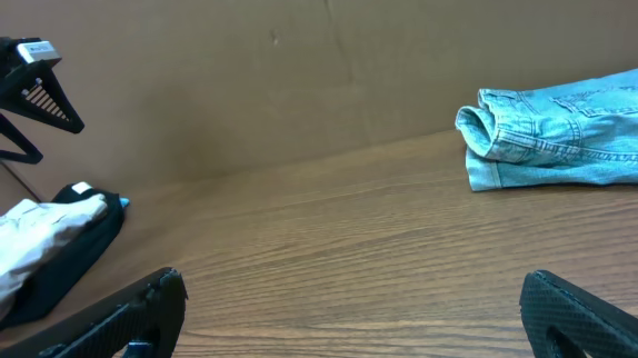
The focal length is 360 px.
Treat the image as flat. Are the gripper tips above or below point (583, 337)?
above
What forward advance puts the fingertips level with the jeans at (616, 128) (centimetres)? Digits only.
29.2
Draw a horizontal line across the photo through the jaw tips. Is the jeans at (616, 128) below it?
no
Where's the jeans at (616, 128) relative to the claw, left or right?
right
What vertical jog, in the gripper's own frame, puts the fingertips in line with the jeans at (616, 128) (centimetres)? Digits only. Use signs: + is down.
6.1
